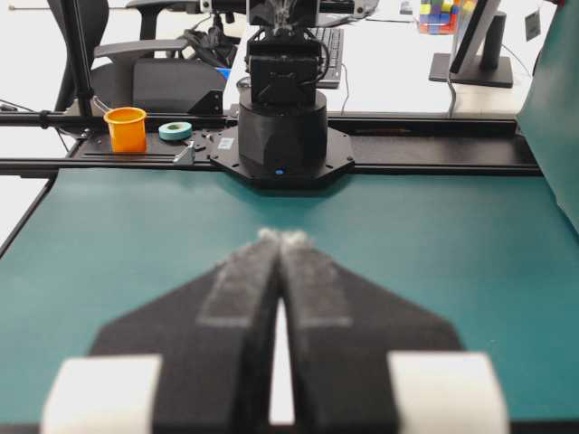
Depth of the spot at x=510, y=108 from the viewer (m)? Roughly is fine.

The camera is 1.08 m from the spot at x=510, y=108.

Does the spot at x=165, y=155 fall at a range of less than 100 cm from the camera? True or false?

true

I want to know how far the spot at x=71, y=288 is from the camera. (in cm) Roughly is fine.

Approximately 58 cm.

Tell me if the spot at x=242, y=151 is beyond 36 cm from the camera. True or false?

true

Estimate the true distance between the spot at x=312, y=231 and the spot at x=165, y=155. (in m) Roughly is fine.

It comes to 0.27 m.

